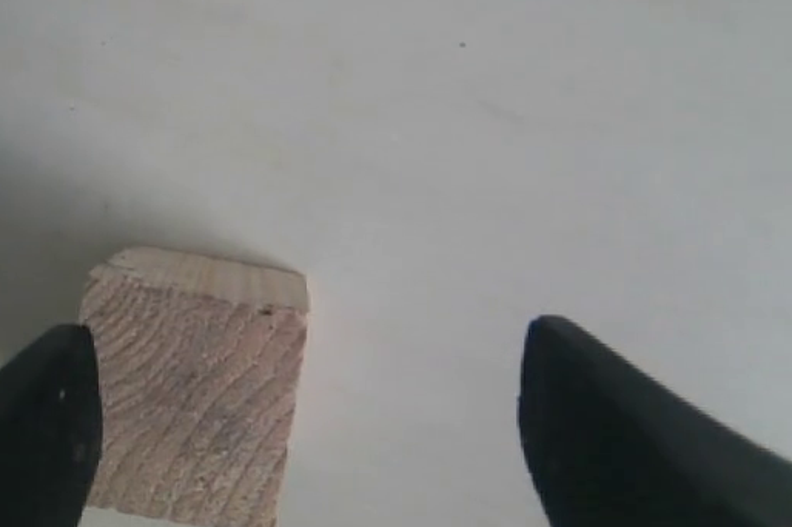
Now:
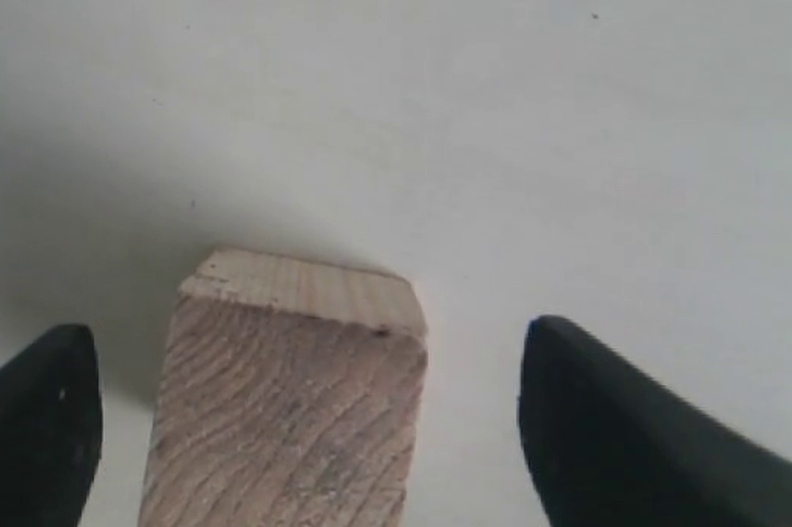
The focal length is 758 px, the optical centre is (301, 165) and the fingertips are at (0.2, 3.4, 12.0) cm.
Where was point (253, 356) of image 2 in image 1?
[155, 334]
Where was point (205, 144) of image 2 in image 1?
[118, 150]
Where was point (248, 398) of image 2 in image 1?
[150, 370]
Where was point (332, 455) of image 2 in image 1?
[224, 419]
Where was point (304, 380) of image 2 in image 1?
[199, 353]
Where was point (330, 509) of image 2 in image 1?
[222, 466]
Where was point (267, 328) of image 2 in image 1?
[167, 309]
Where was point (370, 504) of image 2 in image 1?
[257, 462]
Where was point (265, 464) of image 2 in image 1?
[165, 428]
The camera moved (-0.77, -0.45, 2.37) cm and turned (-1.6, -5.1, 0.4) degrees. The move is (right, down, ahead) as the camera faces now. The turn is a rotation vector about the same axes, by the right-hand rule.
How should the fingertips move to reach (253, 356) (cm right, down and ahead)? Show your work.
Match in image 1: (155, 334)
Lens distortion: small
Corrected for the turn = (155, 334) rotated by (1.6, 5.1, -0.4) degrees = (226, 311)
Shift in y = 311 - 356 = -45 px
Pixels from centre = 311 - 165 = 146 px
Depth = (focal length * move down - pixels from centre * move ahead) / shift = (758 * (-0.45) - 146 * 2.37) / (-45) = (-341.1 - 346.02) / (-45) = -687.12 / (-45) = 15.3 cm
Right of the camera = (x - centre x) * depth / focal length = (253 - 301) * 15.3 / 758 = -1.0 cm
Down from the camera = (y - centre y) * depth / focal length = (356 - 165) * 15.3 / 758 = 3.9 cm
Offset = (right, down, depth) - fingertips = (-1.0, 3.9, 15.3) - (0.2, 3.4, 12.0) = (-1.2, 0.5, 3.3) cm
Between the fingers? no
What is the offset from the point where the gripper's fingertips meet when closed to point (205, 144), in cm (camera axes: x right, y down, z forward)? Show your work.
Match in image 1: (118, 150)
Lens distortion: small
Corrected for the turn = (118, 150) rotated by (1.6, 5.1, -0.4) degrees = (188, 130)
Shift in x = 188 - 205 = -17 px
Pixels from centre = 188 - 301 = -113 px
Depth = (focal length * move right - pixels from centre * move ahead) / shift = (758 * (-0.77) - (-113) * 2.37) / (-17) = (-583.66 - (-267.81)) / (-17) = -315.85 / (-17) = 18.6 cm
Right of the camera = (x - centre x) * depth / focal length = (205 - 301) * 18.6 / 758 = -2.4 cm
Down from the camera = (y - centre y) * depth / focal length = (144 - 165) * 18.6 / 758 = -0.5 cm
Offset = (right, down, depth) - fingertips = (-2.4, -0.5, 18.6) - (0.2, 3.4, 12.0) = (-2.6, -3.9, 6.6) cm
Between the fingers? no
